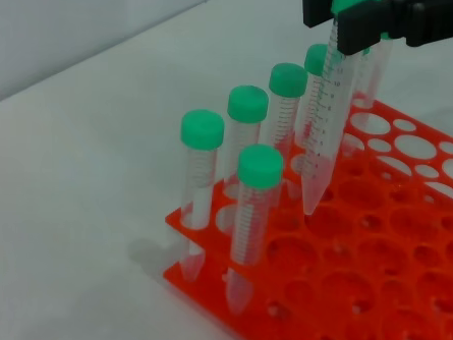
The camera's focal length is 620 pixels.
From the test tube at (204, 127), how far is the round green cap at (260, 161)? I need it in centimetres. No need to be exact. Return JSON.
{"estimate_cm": 3}
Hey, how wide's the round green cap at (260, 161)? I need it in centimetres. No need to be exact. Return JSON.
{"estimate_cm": 2}
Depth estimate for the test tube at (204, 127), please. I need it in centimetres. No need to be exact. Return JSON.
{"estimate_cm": 28}
